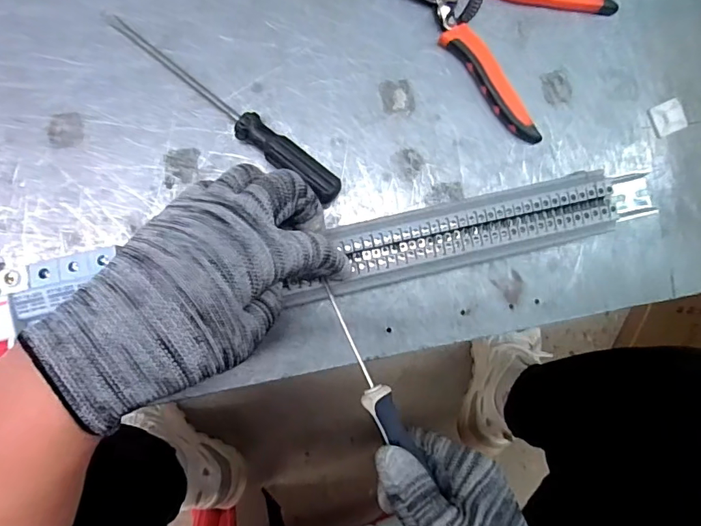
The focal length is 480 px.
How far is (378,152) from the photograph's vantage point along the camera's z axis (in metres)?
0.35

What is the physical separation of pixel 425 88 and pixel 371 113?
4.5 centimetres

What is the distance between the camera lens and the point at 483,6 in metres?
0.36

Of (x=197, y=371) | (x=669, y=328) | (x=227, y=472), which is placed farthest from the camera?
(x=669, y=328)

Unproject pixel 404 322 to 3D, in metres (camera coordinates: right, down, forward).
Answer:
(0.040, 0.044, 0.351)

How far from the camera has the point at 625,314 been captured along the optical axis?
0.79m

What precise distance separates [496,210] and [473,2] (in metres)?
0.16

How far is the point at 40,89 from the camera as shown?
332 mm

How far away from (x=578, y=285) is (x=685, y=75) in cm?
18.2

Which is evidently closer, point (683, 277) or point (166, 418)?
point (683, 277)

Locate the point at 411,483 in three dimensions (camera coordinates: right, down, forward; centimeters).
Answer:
(3.2, 11.8, 25.3)

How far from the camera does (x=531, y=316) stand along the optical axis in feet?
1.17

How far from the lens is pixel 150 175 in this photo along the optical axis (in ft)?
1.11

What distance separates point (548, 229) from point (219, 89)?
0.801 feet

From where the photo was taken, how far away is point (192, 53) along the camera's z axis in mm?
345

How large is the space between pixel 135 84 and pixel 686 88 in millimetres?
408

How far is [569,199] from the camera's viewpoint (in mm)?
312

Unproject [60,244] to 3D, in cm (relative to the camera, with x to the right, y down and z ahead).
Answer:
(-19.8, -1.2, 33.1)

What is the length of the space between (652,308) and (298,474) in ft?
2.04

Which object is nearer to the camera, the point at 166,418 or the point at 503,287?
the point at 503,287

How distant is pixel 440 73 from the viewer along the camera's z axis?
0.36 m

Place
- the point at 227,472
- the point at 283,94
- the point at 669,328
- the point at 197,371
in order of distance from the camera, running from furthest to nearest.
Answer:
the point at 669,328 > the point at 227,472 > the point at 283,94 > the point at 197,371

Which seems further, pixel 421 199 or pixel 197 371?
pixel 421 199
